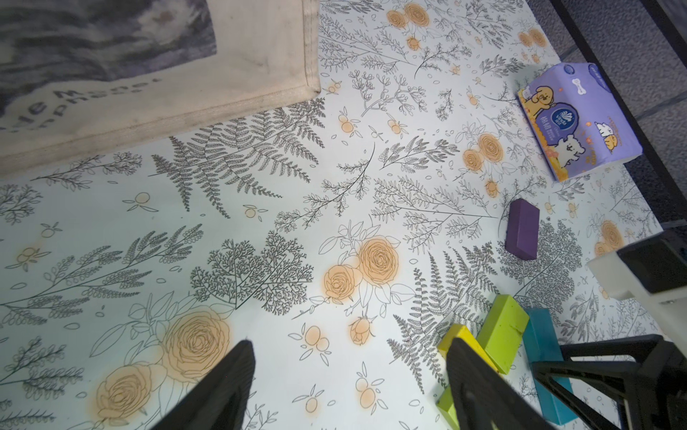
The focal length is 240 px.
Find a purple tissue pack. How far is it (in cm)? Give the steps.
Position in the image: (583, 132)
Edge pixels: (553, 66), (600, 167)
Size in the image = √((600 - 553)² + (167 - 66)²) = 111 px
True size ≈ 13.3 cm
Distance from the camera = focal length · true size / size in the image = 240 · 13.3 / 111 = 28.8 cm
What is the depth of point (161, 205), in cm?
17.6
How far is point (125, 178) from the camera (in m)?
0.174
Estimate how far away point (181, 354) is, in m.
0.156
